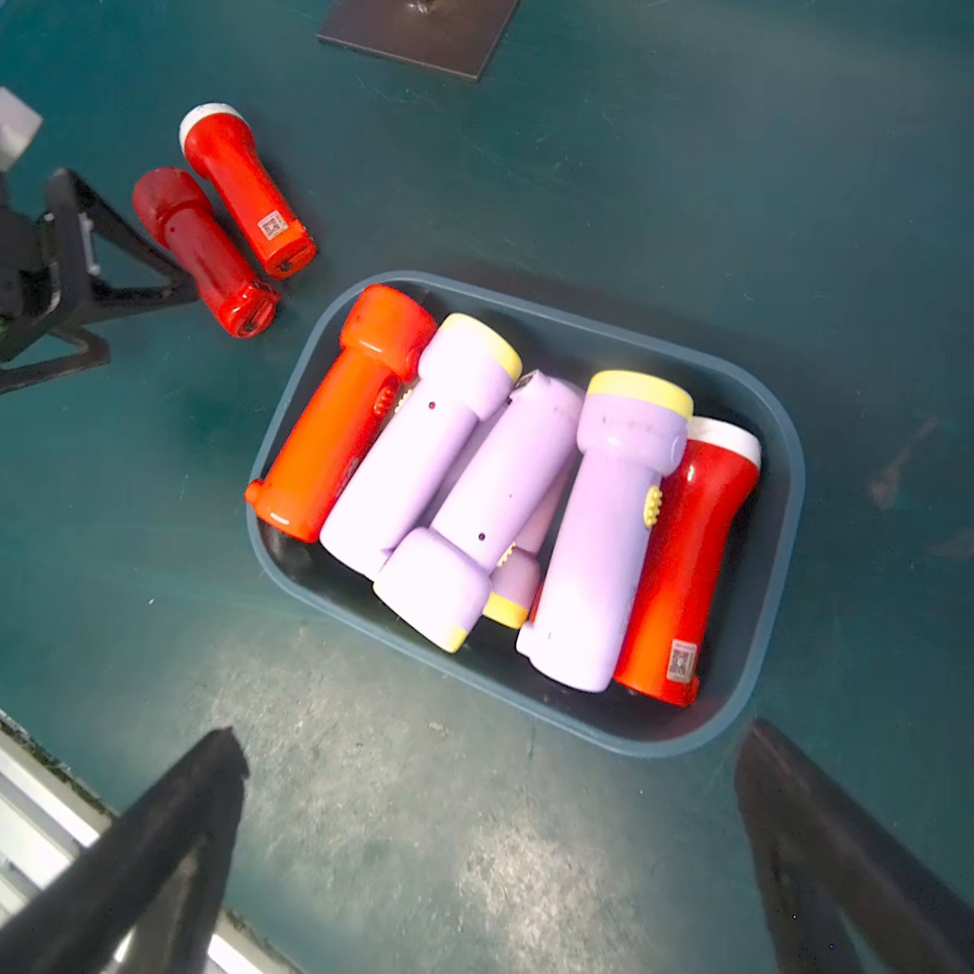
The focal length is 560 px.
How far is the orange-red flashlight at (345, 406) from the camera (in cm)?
25.6
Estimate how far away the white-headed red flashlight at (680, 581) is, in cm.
23.2
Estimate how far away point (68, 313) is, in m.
0.252
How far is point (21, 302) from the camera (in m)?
0.240
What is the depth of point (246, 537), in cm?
34.6
